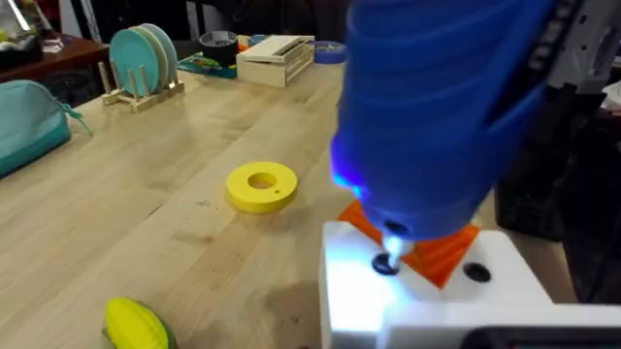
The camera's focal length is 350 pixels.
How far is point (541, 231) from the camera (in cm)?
40.1
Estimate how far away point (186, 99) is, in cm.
68.5
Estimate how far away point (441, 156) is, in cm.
9.5
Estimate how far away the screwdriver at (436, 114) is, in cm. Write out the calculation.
Real size ≈ 5.0 cm
Endpoints: (341, 103), (526, 125)
Size in the image = sqrt((526 - 341)^2 + (125 - 103)^2) = 186 px
Distance = focal length * real size / size in the image = 350 * 5.0 / 186 = 9.4 cm
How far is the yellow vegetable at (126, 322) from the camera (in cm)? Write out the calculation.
Real size ≈ 4.9 cm
Endpoints: (105, 322), (165, 322)
Size in the image = 165 - 105 = 60 px
Distance = focal length * real size / size in the image = 350 * 4.9 / 60 = 28.6 cm
